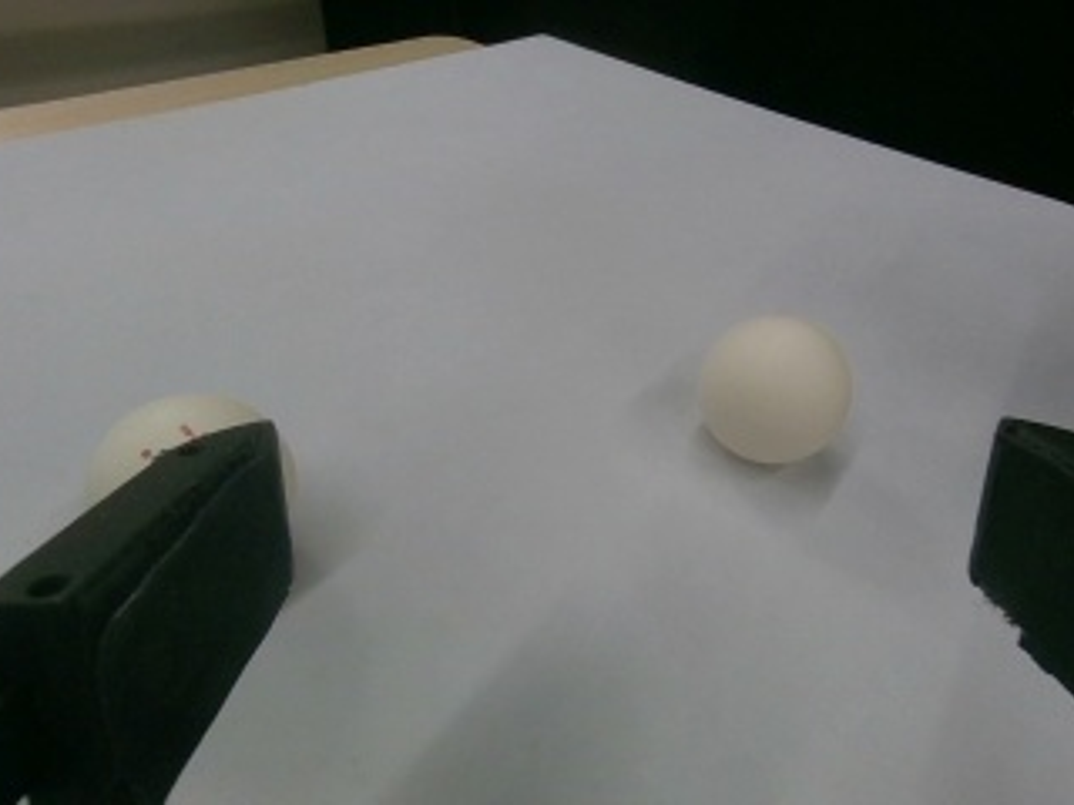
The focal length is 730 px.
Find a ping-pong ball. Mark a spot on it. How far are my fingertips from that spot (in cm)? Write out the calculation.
Where the fingertips would meet: at (616, 451), depth: about 11.4 cm
Ping-pong ball: at (773, 394), depth: about 18.1 cm
Ahead = object depth - fingertip depth = 18.1 - 11.4 = 6.7 cm
Right of the fingertips: about 4.5 cm
Down from the fingertips: about -1.0 cm
Total distance = sqrt(ahead^2 + right^2 + down^2) = sqrt(6.7^2 + 4.5^2 + (-1.0)^2) = 8.1 cm
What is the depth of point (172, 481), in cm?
6.9
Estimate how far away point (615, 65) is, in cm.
47.5
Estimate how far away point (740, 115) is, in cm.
42.8
